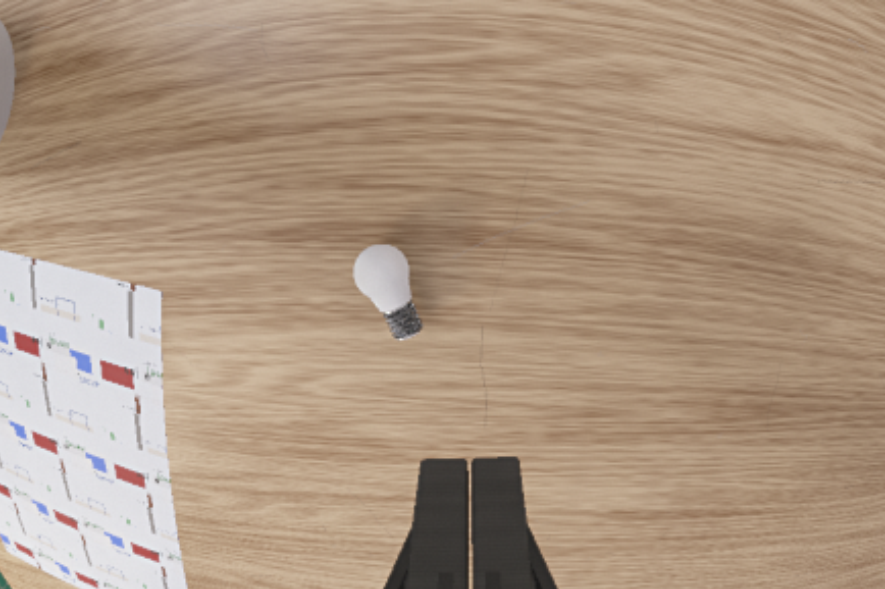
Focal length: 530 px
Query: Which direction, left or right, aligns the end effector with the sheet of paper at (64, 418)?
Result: left
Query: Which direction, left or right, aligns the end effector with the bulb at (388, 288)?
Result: left
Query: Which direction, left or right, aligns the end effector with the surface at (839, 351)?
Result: right
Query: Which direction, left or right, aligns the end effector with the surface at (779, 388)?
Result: right
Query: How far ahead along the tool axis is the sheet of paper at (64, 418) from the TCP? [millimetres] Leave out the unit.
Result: 127
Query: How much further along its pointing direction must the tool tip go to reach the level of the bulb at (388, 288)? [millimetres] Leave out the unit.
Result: 103
